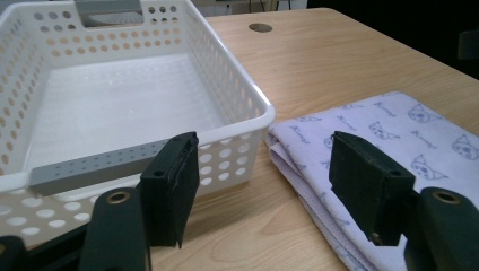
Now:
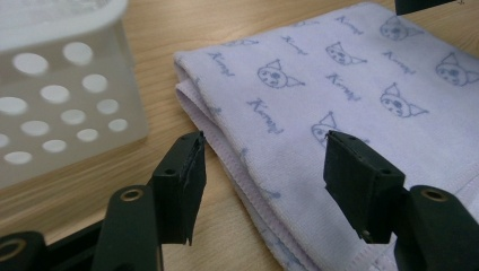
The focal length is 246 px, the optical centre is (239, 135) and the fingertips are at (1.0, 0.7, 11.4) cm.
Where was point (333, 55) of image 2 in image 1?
[375, 132]
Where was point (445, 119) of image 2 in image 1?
[461, 183]
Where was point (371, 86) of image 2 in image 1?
[404, 155]
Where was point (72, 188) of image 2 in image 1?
[206, 209]
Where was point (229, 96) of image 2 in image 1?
[309, 157]
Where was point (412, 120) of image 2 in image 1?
[436, 182]
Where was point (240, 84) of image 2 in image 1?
[314, 149]
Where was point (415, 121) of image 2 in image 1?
[438, 183]
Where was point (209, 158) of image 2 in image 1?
[291, 198]
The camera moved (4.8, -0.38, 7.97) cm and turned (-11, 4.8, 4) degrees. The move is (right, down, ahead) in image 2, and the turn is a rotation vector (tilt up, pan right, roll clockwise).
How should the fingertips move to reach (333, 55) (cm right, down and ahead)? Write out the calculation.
Same point in image 1: (375, 132)
Lens distortion: small
Without the rotation = (375, 132) rotated by (11, -4.8, -4) degrees = (350, 76)
Shift in y = 76 - 55 = 21 px
Pixels from centre = 76 - 135 = -59 px
Depth = (focal length * move down - pixels from centre * move ahead) / shift = (246 * (-0.38) - (-59) * 7.97) / 21 = (-93.48 - (-470.23)) / 21 = 376.75 / 21 = 17.9 cm
Right of the camera = (x - centre x) * depth / focal length = (333 - 239) * 17.9 / 246 = 6.8 cm
Down from the camera = (y - centre y) * depth / focal length = (55 - 135) * 17.9 / 246 = -5.8 cm
From the fingertips = (right, down, depth) - fingertips = (6.8, -5.8, 17.9) - (1.0, 0.7, 11.4) = (5.8, -6.5, 6.5) cm
Between the fingers? no
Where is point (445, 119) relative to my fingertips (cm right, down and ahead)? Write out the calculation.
Same point in image 1: (461, 183)
Lens distortion: small
Without the rotation = (461, 183) rotated by (11, -4.8, -4) degrees = (425, 120)
Shift in x = 425 - 445 = -20 px
Pixels from centre = 425 - 239 = 186 px
Depth = (focal length * move right - pixels from centre * move ahead) / shift = (246 * 4.8 - 186 * 7.97) / (-20) = (1180.8 - 1482.42) / (-20) = -301.62 / (-20) = 15.1 cm
Right of the camera = (x - centre x) * depth / focal length = (445 - 239) * 15.1 / 246 = 12.6 cm
Down from the camera = (y - centre y) * depth / focal length = (119 - 135) * 15.1 / 246 = -1.0 cm
From the fingertips = (right, down, depth) - fingertips = (12.6, -1.0, 15.1) - (1.0, 0.7, 11.4) = (11.6, -1.7, 3.7) cm
Between the fingers? no
